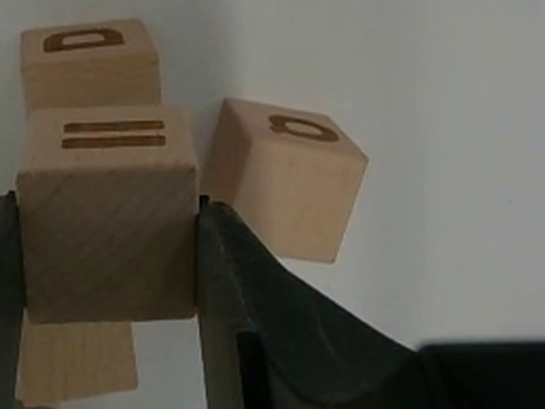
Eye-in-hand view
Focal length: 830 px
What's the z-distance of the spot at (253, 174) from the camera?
19.4 centimeters.
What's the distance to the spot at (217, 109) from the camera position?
21.6 centimeters.
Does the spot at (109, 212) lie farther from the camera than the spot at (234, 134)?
No.
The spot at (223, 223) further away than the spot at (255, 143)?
No.
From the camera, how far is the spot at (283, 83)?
21.8 centimeters.
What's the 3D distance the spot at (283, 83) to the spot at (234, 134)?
2.4 centimeters.
